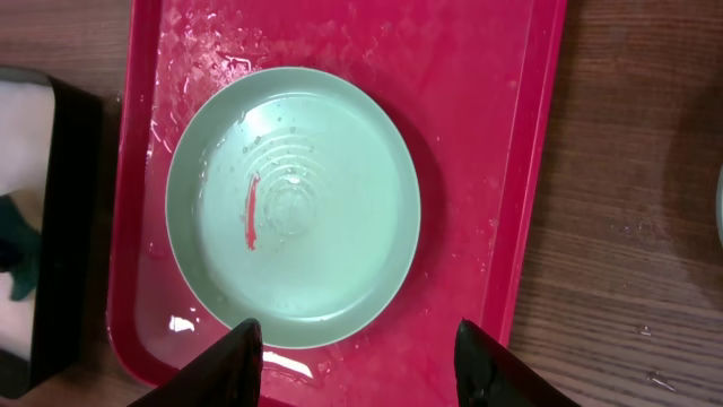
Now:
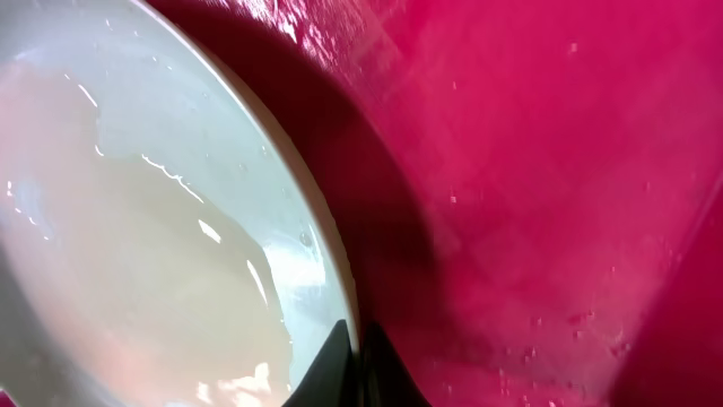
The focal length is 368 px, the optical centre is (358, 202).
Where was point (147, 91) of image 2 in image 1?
[320, 108]
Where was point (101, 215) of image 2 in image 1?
[277, 165]
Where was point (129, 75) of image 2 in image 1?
[312, 102]
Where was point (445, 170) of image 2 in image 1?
[435, 131]
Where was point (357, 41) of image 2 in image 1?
[404, 91]
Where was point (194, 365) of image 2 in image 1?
[316, 239]
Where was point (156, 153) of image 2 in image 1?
[318, 132]
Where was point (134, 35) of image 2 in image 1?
[319, 88]
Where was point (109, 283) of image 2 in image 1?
[271, 203]
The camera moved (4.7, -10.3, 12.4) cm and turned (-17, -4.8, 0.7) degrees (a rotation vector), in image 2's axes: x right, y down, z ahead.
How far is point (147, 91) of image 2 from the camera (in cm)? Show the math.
Same point in image 1: (320, 108)
Lens distortion: small
With the camera's turn undone = (320, 108) rotated by (17, 4.8, -0.7) degrees = (346, -21)
Parallax in x = 346 - 147 = 199 px
Pixels from centre = 346 - 358 = -12 px
Depth = (focal length * move right - pixels from centre * move ahead) / parallax = (368 * 4.7 - (-12) * 12.4) / 199 = (1729.6 - (-148.8)) / 199 = 1878.4 / 199 = 9.4 cm
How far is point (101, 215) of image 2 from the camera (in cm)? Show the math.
Same point in image 1: (277, 165)
Lens distortion: small
With the camera's turn undone = (277, 165) rotated by (17, 4.8, -0.7) degrees = (303, 50)
Parallax in x = 303 - 101 = 202 px
Pixels from centre = 303 - 358 = -55 px
Depth = (focal length * move right - pixels from centre * move ahead) / parallax = (368 * 4.7 - (-55) * 12.4) / 202 = (1729.6 - (-682)) / 202 = 2411.6 / 202 = 11.9 cm
